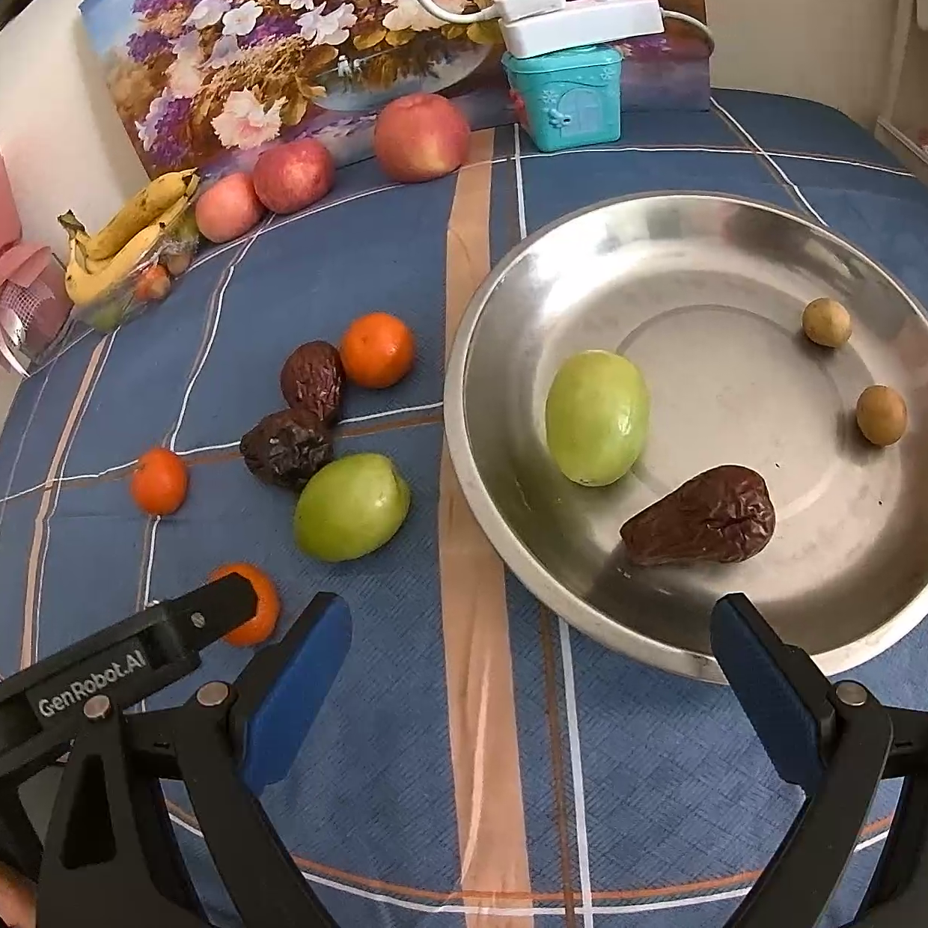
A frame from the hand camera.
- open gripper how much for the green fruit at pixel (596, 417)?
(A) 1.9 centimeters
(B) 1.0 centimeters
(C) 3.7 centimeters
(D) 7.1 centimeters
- (C) 3.7 centimeters
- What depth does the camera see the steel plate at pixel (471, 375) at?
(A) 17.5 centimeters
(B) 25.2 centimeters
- (A) 17.5 centimeters
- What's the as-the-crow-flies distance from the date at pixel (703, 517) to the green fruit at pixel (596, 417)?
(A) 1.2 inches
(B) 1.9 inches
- (B) 1.9 inches
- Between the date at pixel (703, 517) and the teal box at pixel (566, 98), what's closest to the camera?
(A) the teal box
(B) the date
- (B) the date
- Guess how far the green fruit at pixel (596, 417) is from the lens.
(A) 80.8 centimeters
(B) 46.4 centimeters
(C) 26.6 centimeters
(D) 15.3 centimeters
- (D) 15.3 centimeters
